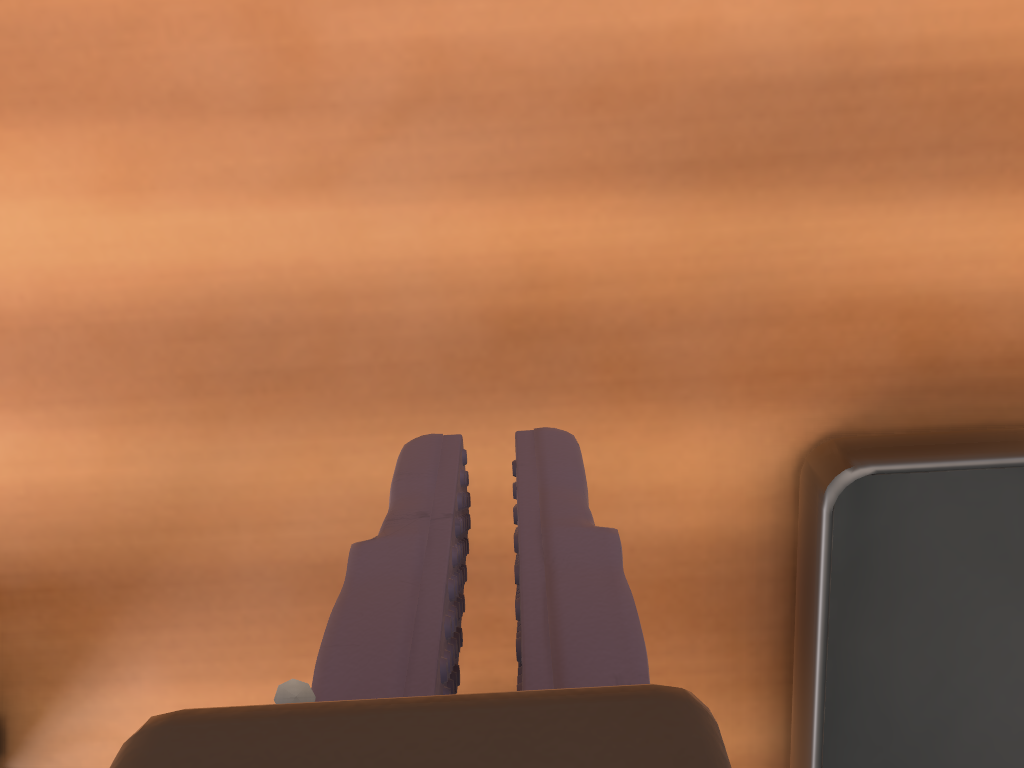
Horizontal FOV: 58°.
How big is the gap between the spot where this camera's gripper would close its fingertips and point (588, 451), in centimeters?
6.1

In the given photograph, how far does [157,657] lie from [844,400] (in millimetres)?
187

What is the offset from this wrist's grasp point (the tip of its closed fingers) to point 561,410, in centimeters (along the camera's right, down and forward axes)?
(1.6, -1.0, 5.4)

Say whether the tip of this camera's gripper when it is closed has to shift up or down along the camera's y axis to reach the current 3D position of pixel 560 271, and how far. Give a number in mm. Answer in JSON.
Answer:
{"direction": "up", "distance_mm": 42}

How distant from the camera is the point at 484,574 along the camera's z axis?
235 mm

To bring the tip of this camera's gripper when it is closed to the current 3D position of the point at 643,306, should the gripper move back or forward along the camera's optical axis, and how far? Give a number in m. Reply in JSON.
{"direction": "forward", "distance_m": 0.046}

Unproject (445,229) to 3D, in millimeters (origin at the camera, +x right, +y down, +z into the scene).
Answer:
(-15, -35, 209)

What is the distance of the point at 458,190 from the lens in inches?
8.13

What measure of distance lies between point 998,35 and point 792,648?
6.02 inches

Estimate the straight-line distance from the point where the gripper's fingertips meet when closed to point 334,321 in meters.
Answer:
0.07

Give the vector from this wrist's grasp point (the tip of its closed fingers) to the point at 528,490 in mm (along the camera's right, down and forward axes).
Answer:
(6, 0, -26)

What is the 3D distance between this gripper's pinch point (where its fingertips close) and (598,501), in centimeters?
6.7

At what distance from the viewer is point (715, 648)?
24.1 centimetres

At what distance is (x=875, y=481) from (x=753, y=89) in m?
0.10

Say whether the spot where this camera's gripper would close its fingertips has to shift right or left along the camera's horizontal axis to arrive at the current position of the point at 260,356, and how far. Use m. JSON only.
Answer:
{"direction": "left", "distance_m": 0.056}

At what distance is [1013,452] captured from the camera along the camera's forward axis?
0.20 meters

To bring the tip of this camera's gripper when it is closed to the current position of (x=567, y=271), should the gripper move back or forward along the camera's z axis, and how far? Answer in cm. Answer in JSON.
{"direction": "forward", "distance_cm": 4.4}

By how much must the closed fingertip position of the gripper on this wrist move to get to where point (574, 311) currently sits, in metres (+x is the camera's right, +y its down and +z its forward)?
(0.018, -0.033, 0.047)

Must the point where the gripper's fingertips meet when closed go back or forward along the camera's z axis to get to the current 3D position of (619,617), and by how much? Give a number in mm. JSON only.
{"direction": "back", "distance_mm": 60}

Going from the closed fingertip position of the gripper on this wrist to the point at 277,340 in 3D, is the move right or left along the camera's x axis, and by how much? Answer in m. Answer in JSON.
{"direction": "left", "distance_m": 0.052}
